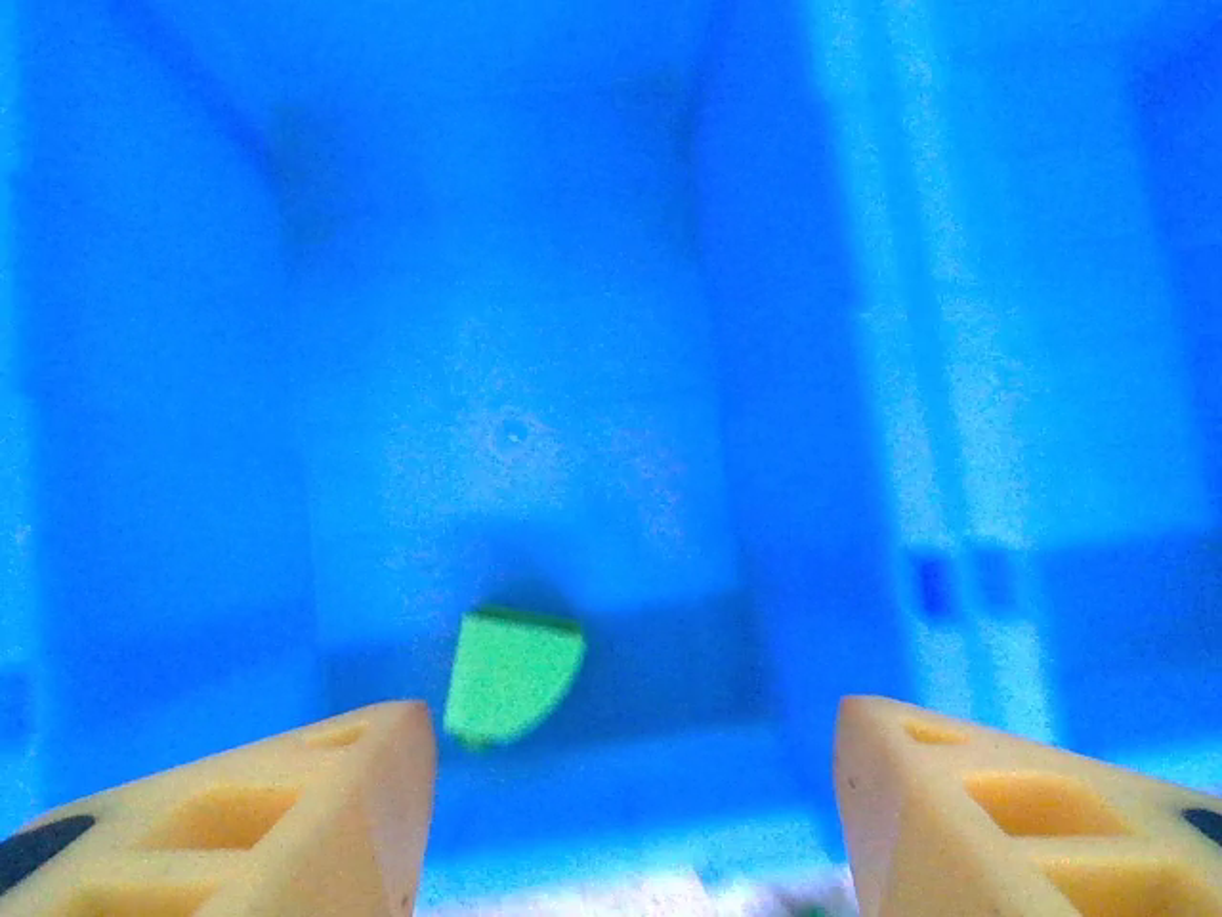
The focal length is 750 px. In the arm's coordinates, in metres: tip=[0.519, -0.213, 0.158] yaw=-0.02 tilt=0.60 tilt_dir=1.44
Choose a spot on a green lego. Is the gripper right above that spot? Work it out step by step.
Green lego: at (512, 673)
Spot straight below the gripper: (600, 646)
Error right in the image ≈ -0.023 m
Error up in the image ≈ -0.004 m
Image right, in the arm's axes = (cos(yaw), sin(yaw)) = (cos(-0.02), sin(-0.02)) = (1.000, -0.020)
Image up, in the arm's axes = (-sin(yaw), cos(yaw)) = (0.020, 1.000)
Move = error right × image right + error up × image up = -0.023 × (1.000, -0.020) + (-0.004) × (0.020, 1.000) = (-0.023, -0.004) m
Target = tip + move = (0.519, -0.213) + (-0.023, -0.004) = (0.496, -0.217) m
Distance to move = √((-0.023)² + (-0.004)²) = 0.023 m
Lined up (within 0.02 m)? 0.023 ≥ 0.02, so no
